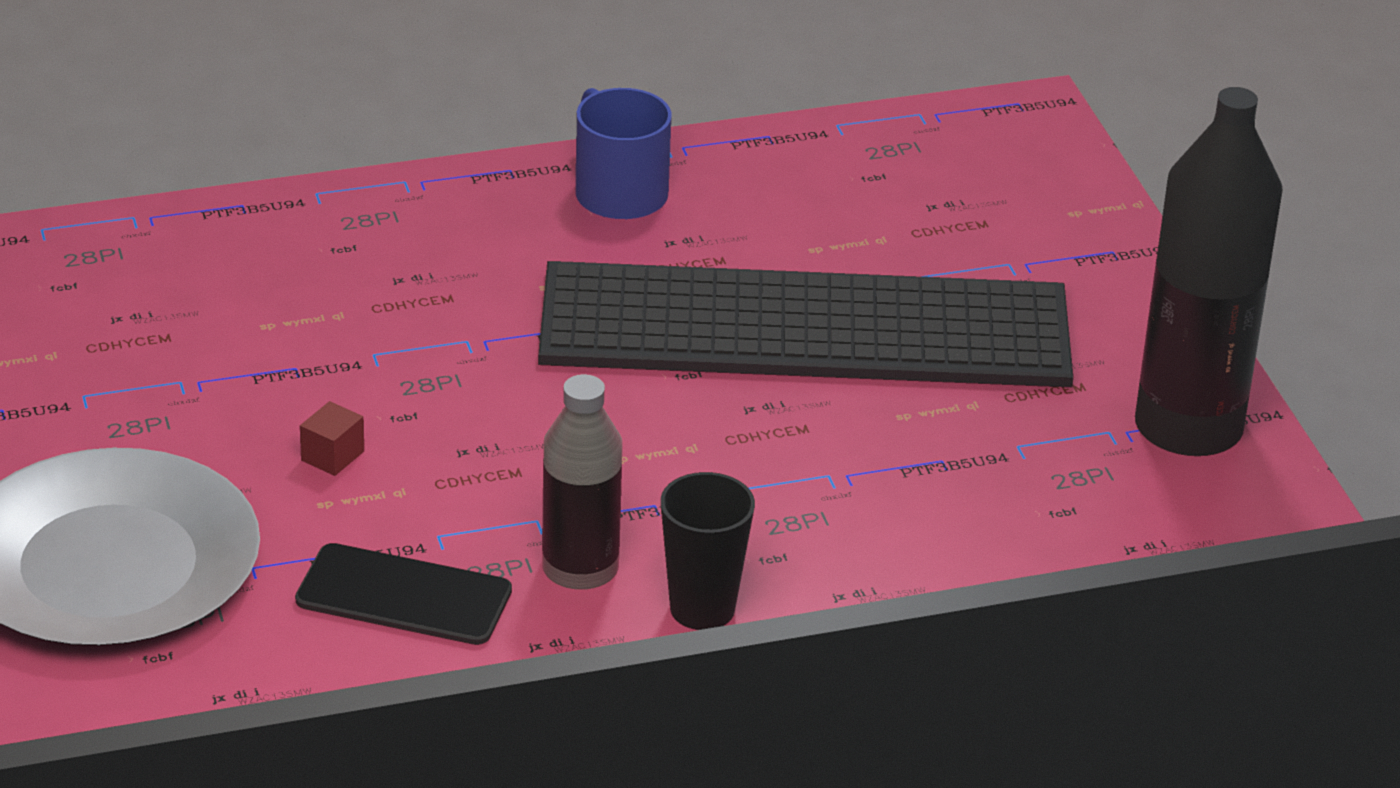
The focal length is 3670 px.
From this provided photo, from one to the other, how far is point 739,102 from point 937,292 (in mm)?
1960

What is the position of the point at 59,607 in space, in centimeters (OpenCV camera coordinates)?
(-47.5, 15.8, 272.0)

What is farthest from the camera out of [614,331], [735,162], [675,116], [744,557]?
[675,116]

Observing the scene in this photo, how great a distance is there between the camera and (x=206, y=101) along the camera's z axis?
493.8 cm

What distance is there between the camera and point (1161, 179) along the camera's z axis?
4.873 m

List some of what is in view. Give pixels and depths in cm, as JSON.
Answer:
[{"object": "plate", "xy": [119, 545], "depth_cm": 277.8}, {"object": "keyboard", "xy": [805, 324], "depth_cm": 301.4}]

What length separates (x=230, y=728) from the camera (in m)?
2.112

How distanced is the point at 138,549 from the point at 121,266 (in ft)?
1.223

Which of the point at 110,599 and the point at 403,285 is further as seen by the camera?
the point at 403,285

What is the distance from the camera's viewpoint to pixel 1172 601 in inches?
89.12

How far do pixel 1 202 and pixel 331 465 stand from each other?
200.2 cm

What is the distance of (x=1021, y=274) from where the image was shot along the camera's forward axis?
122.22 inches

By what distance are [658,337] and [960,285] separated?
265 mm

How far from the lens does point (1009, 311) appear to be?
303.3 cm

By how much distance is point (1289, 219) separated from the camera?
189.37 inches

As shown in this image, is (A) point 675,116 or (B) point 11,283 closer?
(B) point 11,283

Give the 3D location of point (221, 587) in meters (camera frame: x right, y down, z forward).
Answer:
(-0.355, 0.144, 2.725)

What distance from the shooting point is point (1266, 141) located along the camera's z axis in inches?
195.04
